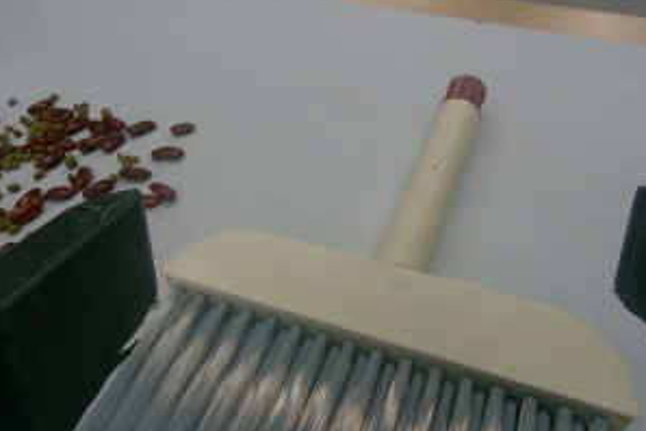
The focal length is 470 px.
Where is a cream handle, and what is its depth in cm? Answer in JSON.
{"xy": [410, 239], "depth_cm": 18.7}
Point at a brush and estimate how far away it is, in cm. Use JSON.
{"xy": [321, 356], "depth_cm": 15.8}
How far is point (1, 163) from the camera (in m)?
0.252
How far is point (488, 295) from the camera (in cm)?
16.1
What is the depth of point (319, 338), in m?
0.159
